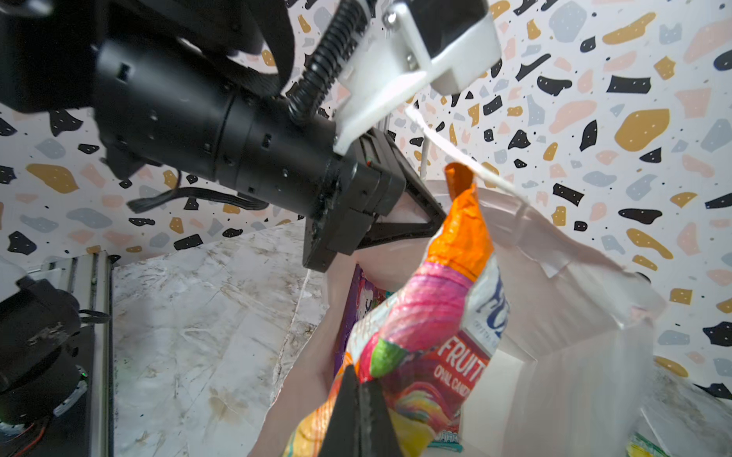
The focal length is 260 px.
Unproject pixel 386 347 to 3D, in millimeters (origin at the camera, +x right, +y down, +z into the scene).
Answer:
(6, 34, 81)

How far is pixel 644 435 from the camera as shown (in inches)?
14.13

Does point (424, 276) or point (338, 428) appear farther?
point (424, 276)

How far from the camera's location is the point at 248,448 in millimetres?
289

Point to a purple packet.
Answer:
(355,296)

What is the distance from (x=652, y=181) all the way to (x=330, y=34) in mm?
597

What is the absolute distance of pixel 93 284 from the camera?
0.450 meters

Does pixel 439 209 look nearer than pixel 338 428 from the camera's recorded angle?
No

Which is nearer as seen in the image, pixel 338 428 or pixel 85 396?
pixel 338 428

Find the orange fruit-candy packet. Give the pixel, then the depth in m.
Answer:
(428, 320), 0.083 m

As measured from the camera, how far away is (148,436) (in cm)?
28.6

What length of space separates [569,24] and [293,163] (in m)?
0.617

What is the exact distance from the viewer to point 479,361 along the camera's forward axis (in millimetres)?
91

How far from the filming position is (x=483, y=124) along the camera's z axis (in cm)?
62.7

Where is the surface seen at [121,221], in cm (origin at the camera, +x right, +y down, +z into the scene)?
(-50.2, -1.4, 52.4)

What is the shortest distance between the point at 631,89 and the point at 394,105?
1.815 feet

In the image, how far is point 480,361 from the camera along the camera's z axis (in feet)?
0.300

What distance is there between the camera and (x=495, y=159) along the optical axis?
62.6cm

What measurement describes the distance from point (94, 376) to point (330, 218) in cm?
42.7
